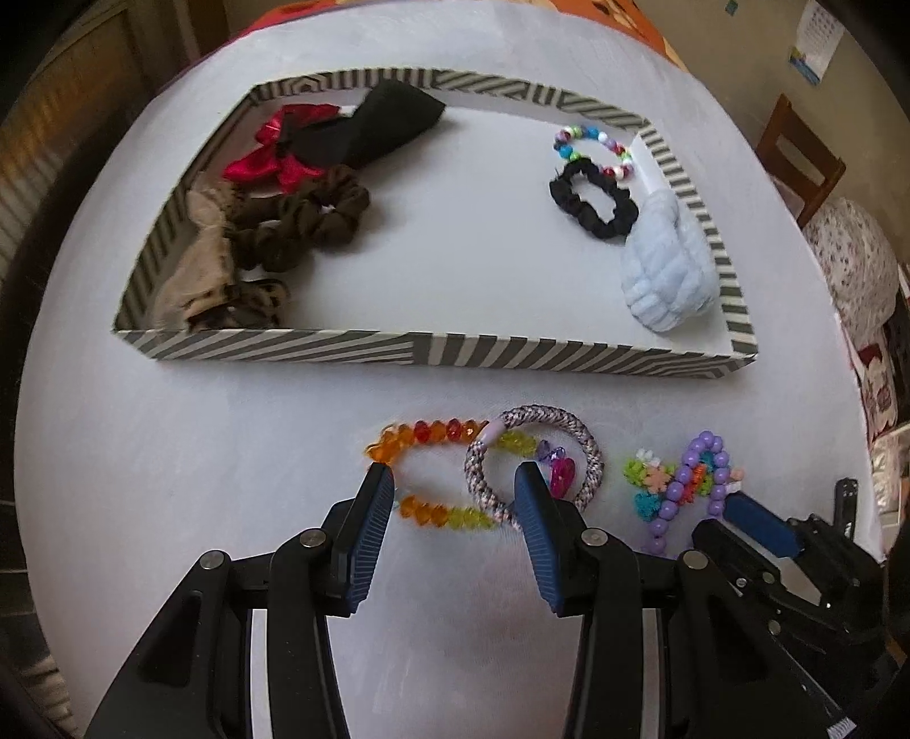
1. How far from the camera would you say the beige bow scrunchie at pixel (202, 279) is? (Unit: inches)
~4.0 inches
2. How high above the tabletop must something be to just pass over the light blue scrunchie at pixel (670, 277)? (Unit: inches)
~1.9 inches
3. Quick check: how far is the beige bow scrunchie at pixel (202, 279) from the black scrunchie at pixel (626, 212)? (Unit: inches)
~9.0 inches
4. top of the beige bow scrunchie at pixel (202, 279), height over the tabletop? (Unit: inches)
~1.9 inches
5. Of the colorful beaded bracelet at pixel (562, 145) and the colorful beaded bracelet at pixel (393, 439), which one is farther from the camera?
The colorful beaded bracelet at pixel (562, 145)
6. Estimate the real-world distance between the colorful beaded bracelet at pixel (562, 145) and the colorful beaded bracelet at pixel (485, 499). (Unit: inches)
~9.7 inches
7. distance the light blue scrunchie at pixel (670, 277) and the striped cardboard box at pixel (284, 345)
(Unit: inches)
~6.8 inches
